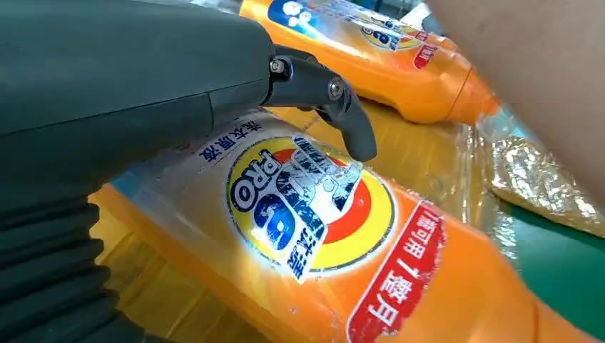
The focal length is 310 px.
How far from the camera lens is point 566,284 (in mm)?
162

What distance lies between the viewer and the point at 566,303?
15.3 centimetres

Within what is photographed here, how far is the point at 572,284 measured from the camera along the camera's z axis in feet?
0.533

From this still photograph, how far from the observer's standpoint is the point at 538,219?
19.4 centimetres

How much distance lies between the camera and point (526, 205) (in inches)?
7.72

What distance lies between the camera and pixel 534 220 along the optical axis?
19.2cm

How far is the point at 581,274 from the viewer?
0.168 metres

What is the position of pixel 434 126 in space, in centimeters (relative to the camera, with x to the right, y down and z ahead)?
(10.2, -3.7, 24.5)

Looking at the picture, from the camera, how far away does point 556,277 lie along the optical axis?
16.4 cm

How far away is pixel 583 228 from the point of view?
0.627 ft
